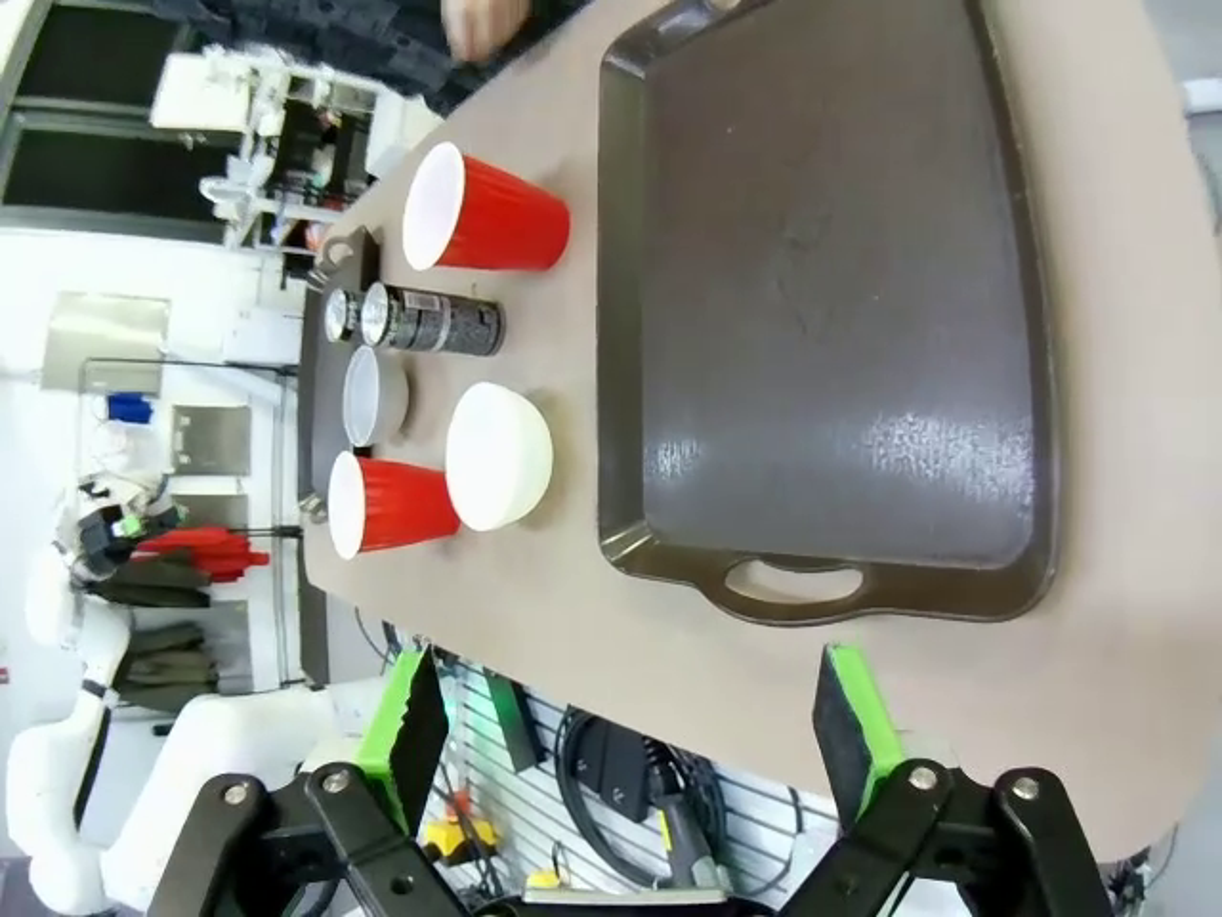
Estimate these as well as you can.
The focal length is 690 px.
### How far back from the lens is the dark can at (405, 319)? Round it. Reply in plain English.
Seen from the camera, the dark can at (405, 319) lies at a depth of 53 centimeters.

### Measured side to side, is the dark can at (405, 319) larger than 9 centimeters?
no

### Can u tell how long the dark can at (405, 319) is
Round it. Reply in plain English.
Based on the photo, the length of the dark can at (405, 319) is estimated at 13 centimeters.

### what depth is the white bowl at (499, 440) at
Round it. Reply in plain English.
The image puts the white bowl at (499, 440) at a depth of 52 centimeters.

